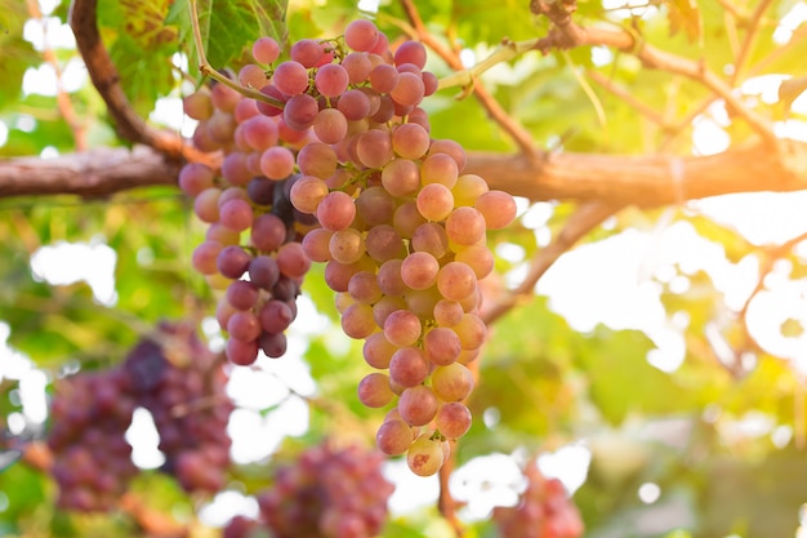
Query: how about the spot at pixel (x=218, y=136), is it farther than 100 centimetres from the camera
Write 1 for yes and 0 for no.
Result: 0
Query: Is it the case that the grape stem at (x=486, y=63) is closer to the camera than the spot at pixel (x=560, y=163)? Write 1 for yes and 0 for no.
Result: 1
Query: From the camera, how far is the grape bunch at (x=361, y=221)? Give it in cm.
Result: Approximately 58.4 centimetres.
